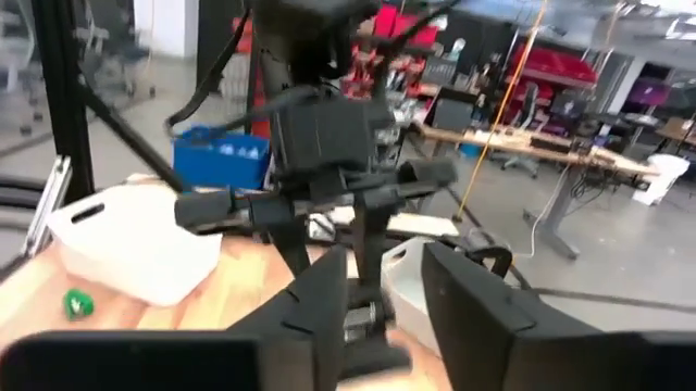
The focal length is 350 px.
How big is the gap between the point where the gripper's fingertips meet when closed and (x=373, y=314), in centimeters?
12.9

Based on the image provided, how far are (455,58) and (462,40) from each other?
0.230 m

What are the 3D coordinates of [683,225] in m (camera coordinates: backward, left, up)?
(-4.192, -4.034, -0.320)

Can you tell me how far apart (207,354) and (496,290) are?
59 mm

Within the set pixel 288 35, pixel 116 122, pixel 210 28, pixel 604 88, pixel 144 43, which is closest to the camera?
pixel 288 35

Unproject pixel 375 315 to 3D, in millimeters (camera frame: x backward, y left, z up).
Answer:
(-226, -17, -75)

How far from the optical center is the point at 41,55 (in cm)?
47.3

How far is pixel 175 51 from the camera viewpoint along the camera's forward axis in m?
4.275

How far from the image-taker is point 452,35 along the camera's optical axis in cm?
465.2

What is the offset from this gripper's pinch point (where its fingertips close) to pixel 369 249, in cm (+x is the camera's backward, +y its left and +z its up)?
(-11.8, -0.3, -1.4)

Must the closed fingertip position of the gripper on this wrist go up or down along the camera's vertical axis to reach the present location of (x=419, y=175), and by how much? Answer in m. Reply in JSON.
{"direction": "up", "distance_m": 0.034}

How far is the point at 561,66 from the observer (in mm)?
4562

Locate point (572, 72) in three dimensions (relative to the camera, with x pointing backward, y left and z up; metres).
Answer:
(-4.557, -2.933, 1.659)

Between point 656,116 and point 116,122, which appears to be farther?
point 656,116

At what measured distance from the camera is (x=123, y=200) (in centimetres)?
55.1

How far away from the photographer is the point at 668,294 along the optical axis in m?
2.614

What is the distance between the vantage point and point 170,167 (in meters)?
0.577

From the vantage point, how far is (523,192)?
4.077 m

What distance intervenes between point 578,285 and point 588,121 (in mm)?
1432

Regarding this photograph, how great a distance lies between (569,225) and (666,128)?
8.028ft

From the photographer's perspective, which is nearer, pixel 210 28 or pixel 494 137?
pixel 494 137

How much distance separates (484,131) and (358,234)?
2517 mm

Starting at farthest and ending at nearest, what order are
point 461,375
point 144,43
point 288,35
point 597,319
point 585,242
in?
point 144,43, point 585,242, point 597,319, point 288,35, point 461,375

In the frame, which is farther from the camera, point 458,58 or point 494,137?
point 458,58

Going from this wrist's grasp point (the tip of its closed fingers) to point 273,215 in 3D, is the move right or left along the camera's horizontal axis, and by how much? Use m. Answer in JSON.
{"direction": "left", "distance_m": 0.056}

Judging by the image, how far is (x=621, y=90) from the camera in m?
4.514

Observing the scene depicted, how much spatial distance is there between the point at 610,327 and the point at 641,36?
401.2 cm
